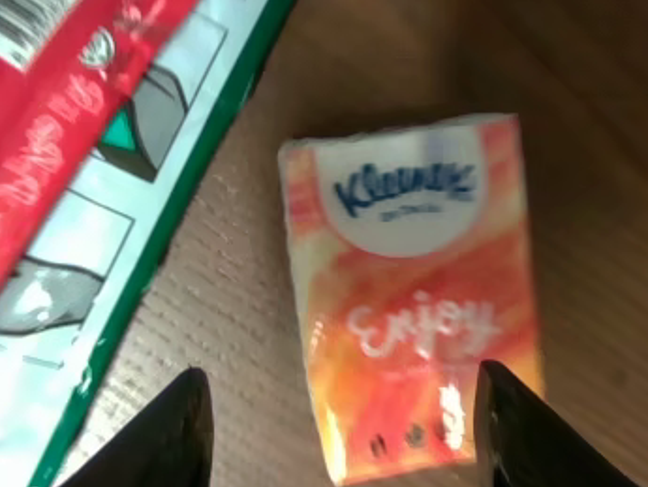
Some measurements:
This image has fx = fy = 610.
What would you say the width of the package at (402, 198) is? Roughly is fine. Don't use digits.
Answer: five centimetres
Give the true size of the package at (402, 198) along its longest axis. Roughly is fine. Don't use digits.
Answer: seven centimetres
